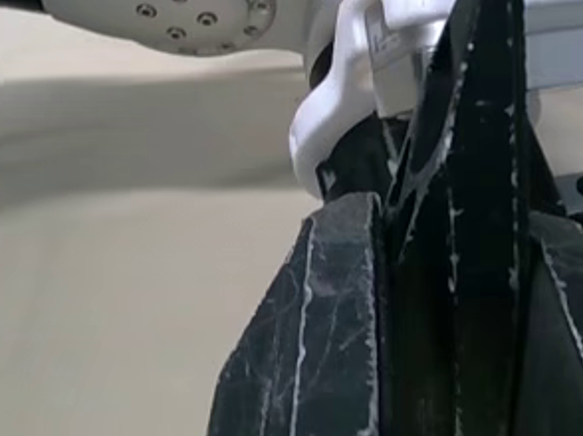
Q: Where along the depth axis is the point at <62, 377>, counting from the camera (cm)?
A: 20.4 cm
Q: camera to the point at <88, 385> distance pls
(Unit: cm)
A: 20.2 cm
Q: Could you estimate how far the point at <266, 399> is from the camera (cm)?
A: 6.3 cm
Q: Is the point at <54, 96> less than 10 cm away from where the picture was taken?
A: no
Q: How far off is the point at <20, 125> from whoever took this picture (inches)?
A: 10.9 in
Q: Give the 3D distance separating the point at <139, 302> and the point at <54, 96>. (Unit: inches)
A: 4.1 in
